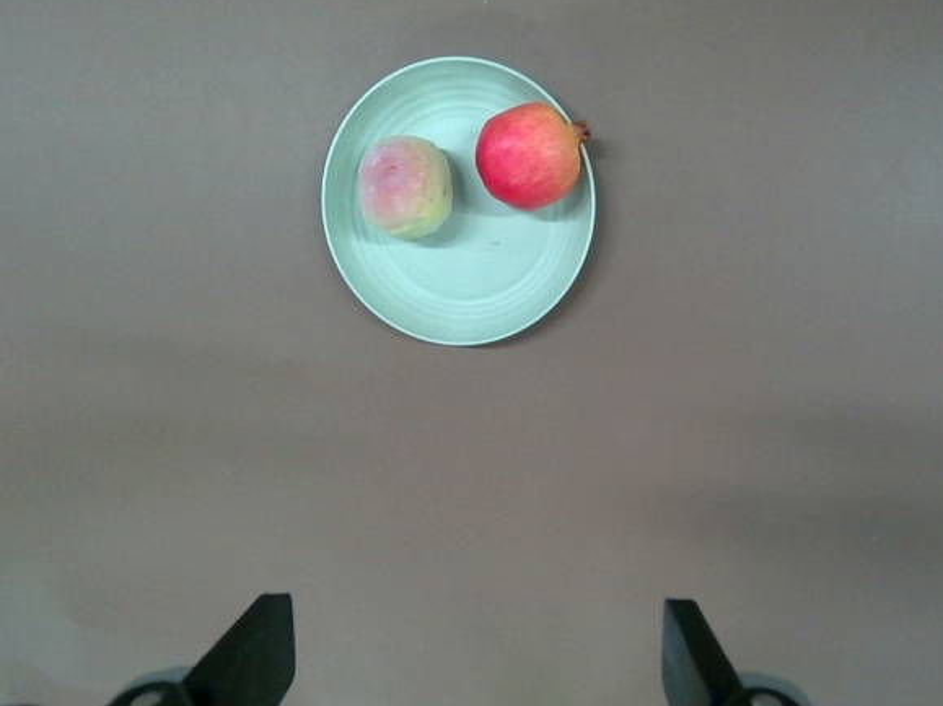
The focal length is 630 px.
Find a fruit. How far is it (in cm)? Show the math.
Pixel: (526, 153)
Opposite edges: (514, 207), (542, 103)
Apparent size = sqrt((542 - 514)^2 + (207 - 103)^2) = 108 px
Physical size ≈ 7.6 cm
Distance = focal length * physical size / apparent size = 630 * 7.6 / 108 = 44.3 cm
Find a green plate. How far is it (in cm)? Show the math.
Pixel: (473, 283)
Opposite edges: (458, 57), (458, 344)
Apparent size = 344 - 57 = 287 px
Physical size ≈ 22.8 cm
Distance = focal length * physical size / apparent size = 630 * 22.8 / 287 = 50.0 cm
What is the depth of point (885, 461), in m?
0.53
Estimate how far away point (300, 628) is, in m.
0.65
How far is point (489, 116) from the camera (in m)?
0.51
